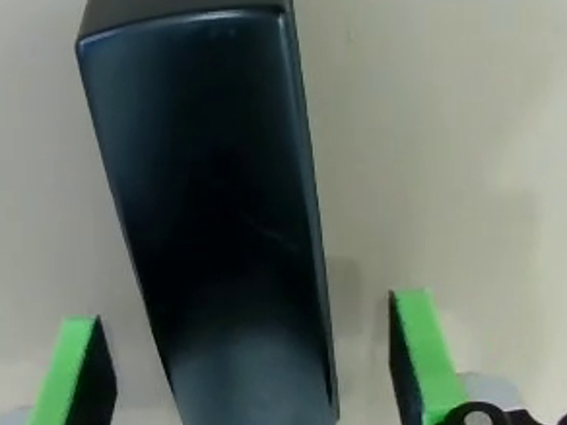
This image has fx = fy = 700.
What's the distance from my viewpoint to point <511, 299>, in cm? 16.8 centimetres
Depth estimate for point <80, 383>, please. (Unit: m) 0.121 metres
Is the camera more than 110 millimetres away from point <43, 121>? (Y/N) Y
